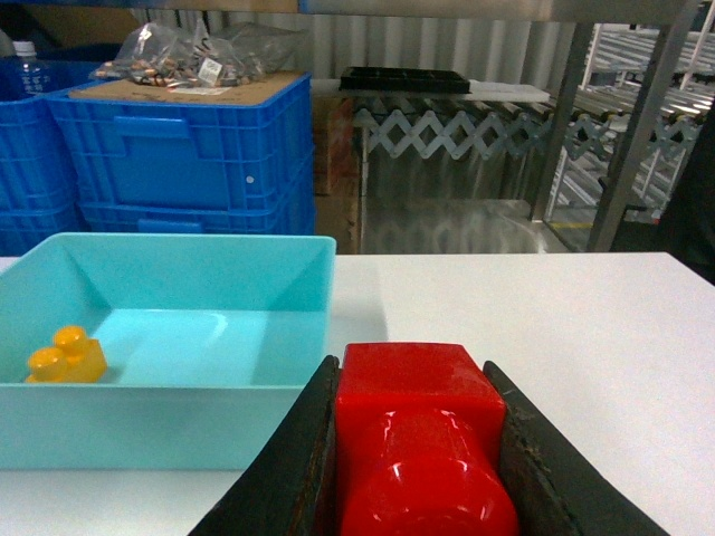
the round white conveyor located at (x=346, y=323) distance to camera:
Not in the image
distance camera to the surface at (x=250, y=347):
490 mm
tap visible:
No
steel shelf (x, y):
(x=641, y=113)
